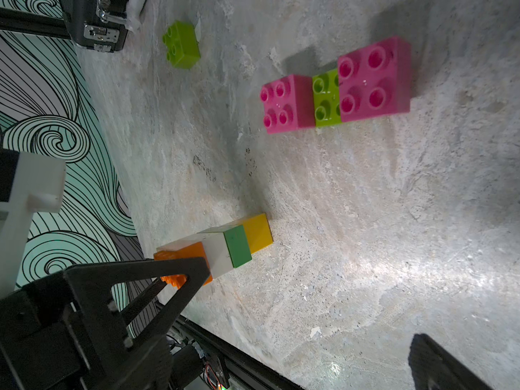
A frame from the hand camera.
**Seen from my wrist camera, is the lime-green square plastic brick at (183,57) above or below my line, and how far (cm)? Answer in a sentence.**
Viewed through the wrist-mounted camera, the lime-green square plastic brick at (183,57) is displaced vertically from the gripper's boresight by 11.0 cm up.

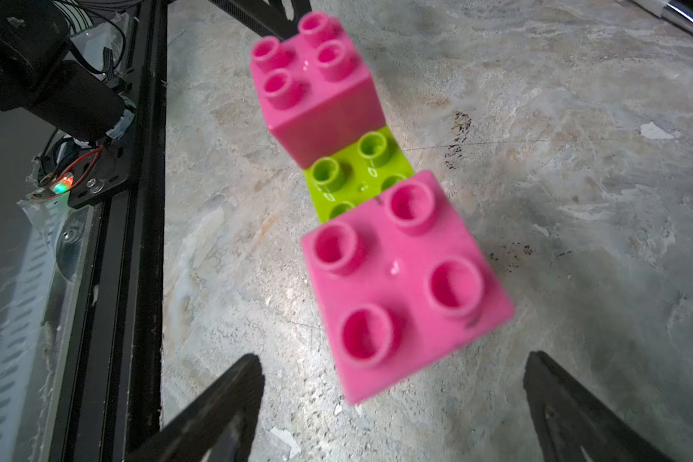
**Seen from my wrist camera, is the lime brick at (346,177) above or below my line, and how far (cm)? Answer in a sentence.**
Viewed through the wrist-mounted camera, the lime brick at (346,177) is displaced vertically from the gripper's boresight by 5.6 cm up.

